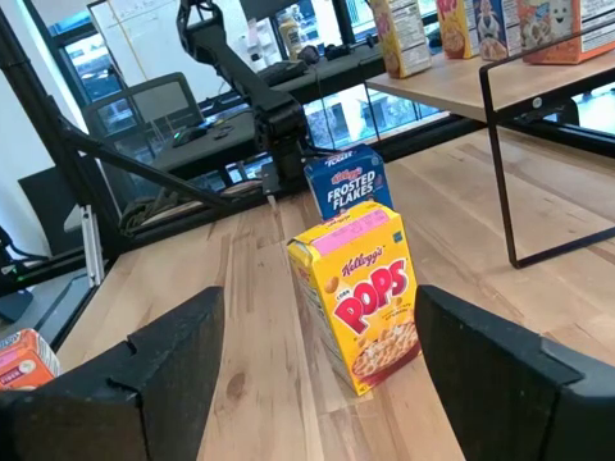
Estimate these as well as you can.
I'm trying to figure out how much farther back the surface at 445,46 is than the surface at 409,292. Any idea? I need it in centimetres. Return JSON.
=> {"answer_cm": 30.2}
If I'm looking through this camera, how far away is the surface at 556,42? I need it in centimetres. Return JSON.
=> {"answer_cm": 35.3}
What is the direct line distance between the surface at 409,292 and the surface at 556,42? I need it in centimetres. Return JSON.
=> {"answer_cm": 24.6}
